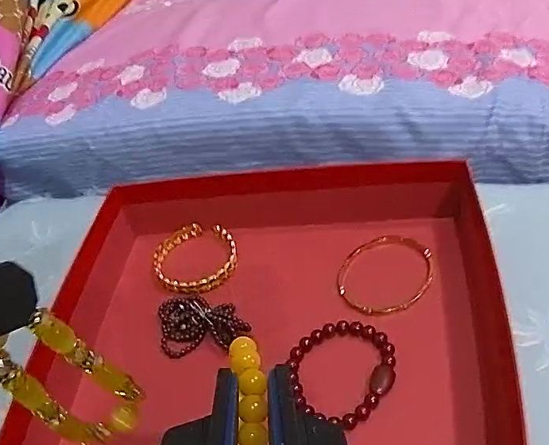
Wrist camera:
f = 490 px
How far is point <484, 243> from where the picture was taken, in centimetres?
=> Estimated at 25 cm.
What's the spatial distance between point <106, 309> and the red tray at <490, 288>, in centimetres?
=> roughly 24 cm
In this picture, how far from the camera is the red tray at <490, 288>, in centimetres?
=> I'd say 23 cm.
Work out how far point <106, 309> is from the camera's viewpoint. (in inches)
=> About 12 in.
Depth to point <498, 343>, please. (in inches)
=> Looks like 8 in.
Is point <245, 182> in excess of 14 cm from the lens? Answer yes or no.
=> yes
